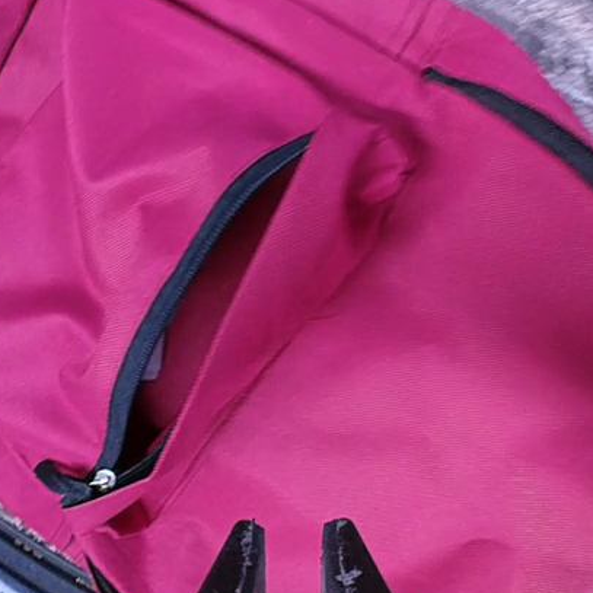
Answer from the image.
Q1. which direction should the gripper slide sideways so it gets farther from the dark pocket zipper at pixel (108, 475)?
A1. right

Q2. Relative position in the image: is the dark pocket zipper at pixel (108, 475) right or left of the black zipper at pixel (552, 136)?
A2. left

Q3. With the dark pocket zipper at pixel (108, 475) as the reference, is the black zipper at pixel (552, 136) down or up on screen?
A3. up

